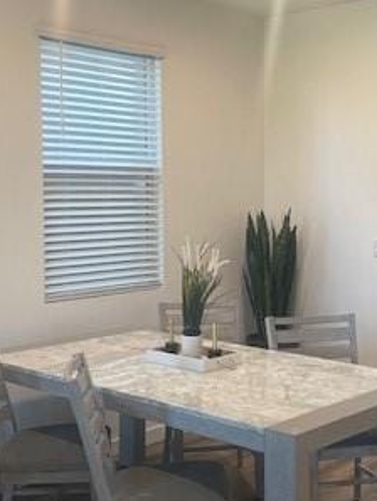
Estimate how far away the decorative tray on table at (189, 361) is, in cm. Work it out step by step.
Opposite edges: (143, 358), (237, 363)
Real span: about 39.2 cm
Apparent span = sqrt((237 - 143)^2 + (363 - 358)^2) = 94 px
Focal length: about 800 px
Depth = focal length * real span / apparent span = 800 * 39.2 / 94 = 333.6 cm
